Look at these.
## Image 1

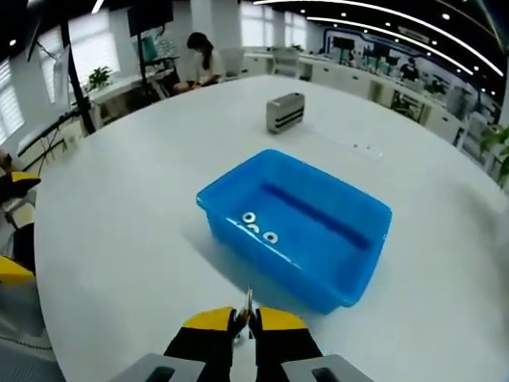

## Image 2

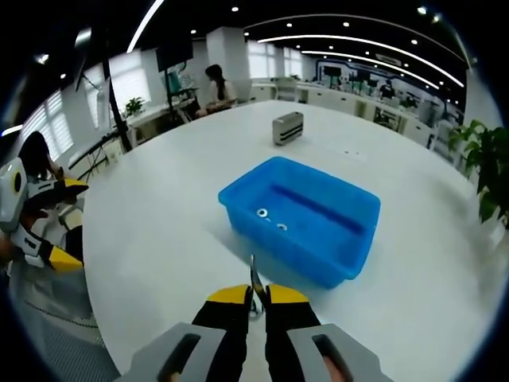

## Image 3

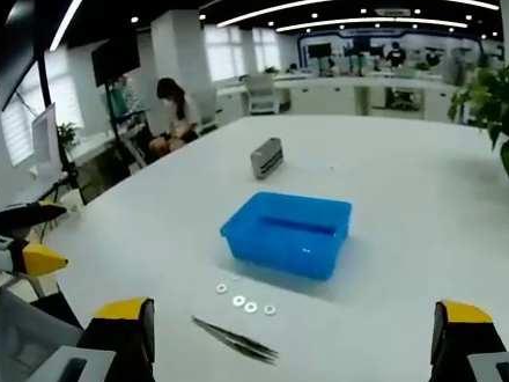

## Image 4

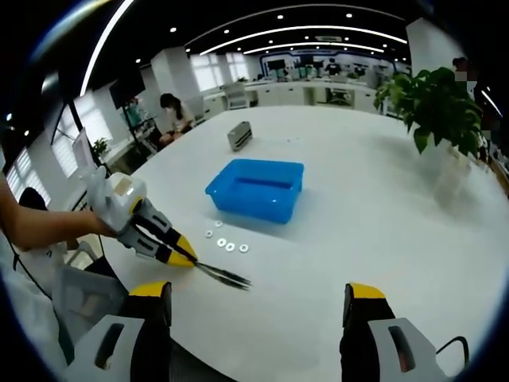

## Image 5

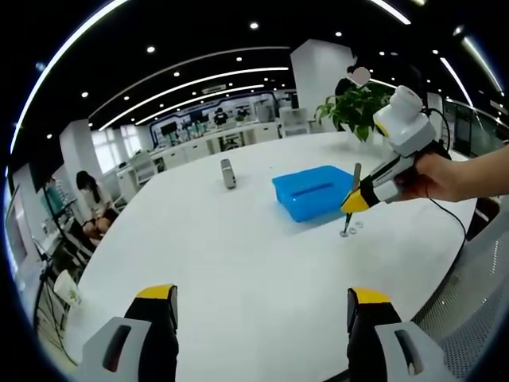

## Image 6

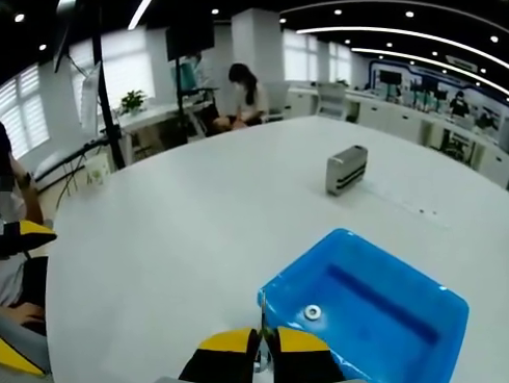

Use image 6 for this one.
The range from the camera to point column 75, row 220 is 36 cm.
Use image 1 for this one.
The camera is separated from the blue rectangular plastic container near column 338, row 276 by 18 cm.
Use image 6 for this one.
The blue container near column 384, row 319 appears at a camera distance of 16 cm.
